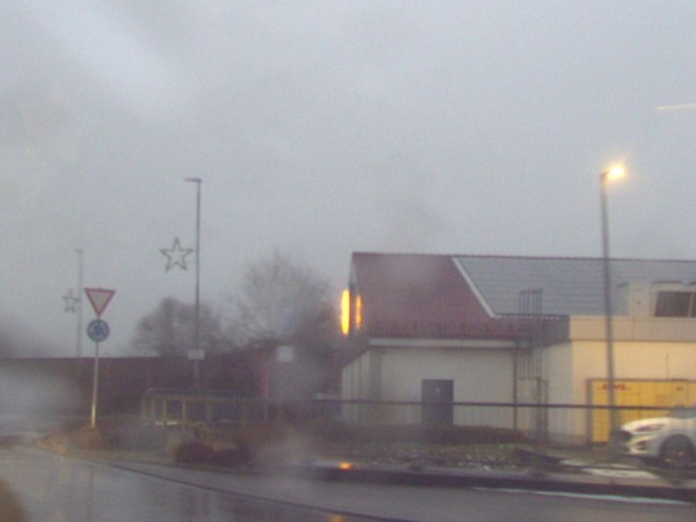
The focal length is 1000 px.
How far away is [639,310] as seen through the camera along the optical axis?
107 ft

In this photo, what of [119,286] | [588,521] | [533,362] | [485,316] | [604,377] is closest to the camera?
[588,521]

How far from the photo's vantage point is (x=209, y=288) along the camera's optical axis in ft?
114

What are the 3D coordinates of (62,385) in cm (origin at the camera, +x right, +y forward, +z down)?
(-1529, 5357, 653)

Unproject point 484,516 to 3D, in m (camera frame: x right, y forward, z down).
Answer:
(1.61, 11.64, 2.93)

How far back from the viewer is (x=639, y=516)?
11.8 metres

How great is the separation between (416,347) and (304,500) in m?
23.3

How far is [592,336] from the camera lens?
31.2m

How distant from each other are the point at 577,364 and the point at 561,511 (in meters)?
19.8

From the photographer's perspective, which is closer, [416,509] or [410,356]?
[416,509]

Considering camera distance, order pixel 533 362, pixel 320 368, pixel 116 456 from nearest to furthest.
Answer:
pixel 116 456 → pixel 533 362 → pixel 320 368

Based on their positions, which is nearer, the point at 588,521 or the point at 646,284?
the point at 588,521

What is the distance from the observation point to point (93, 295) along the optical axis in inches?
1030

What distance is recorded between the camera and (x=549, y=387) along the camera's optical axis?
1341 inches

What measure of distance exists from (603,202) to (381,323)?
1764 cm

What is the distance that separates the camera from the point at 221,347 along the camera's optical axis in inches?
1374

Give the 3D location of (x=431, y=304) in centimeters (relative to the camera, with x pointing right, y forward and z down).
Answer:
(343, 4113, 177)

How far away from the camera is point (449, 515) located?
11.8 metres

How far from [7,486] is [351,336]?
4107 cm

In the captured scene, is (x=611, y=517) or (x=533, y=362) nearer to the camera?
(x=611, y=517)

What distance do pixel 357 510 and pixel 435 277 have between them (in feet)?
112

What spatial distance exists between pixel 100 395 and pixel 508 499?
139 ft

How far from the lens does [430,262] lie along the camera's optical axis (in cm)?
4928
